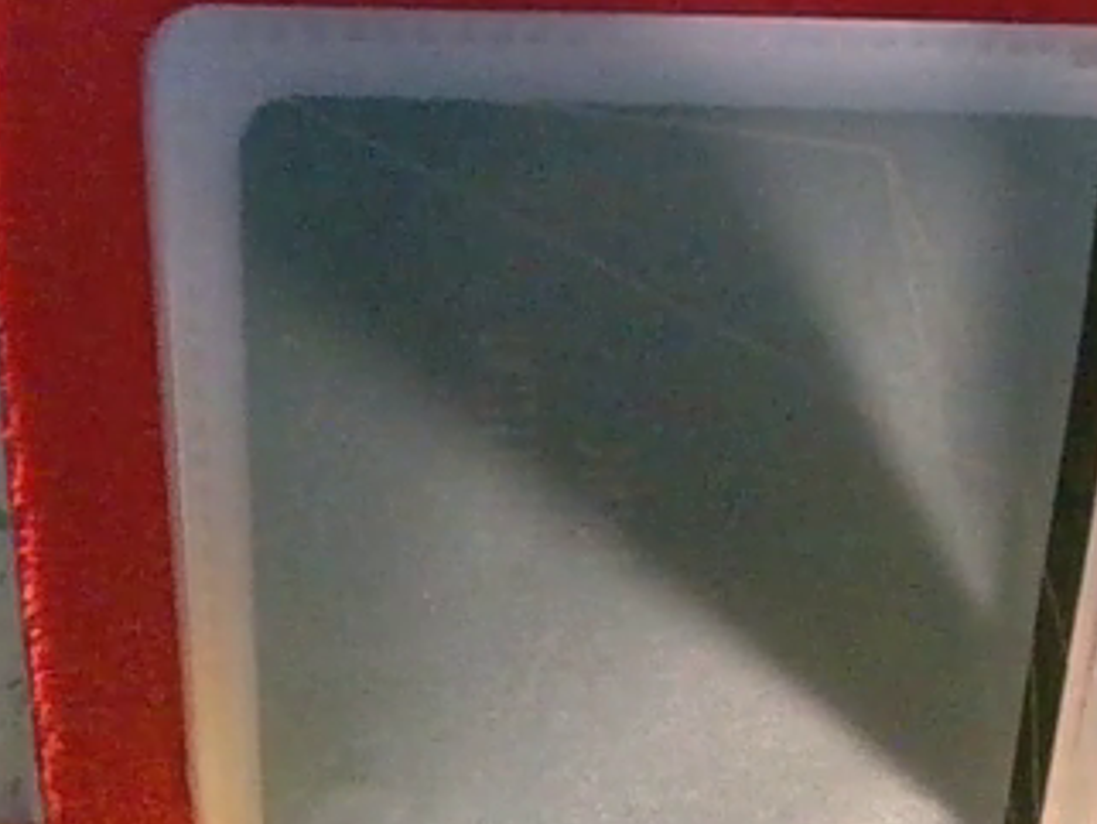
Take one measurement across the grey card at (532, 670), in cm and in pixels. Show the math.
Physical size ~ 5.0 cm
Opposite edges: (258, 670), (1023, 670)
Apparent size = 1023 - 258 = 765 px
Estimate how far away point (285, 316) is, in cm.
7.5
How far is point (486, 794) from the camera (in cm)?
8.5
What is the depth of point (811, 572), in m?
0.084
